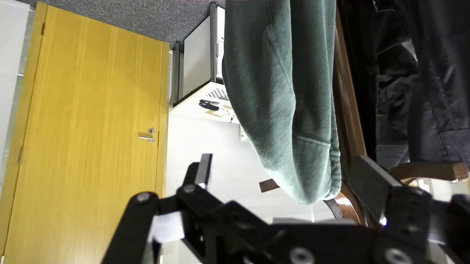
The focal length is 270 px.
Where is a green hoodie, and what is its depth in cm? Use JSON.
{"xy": [273, 122], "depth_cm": 23.8}
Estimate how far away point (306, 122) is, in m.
0.275
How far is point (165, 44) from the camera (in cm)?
232.0
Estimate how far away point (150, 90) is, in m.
2.143
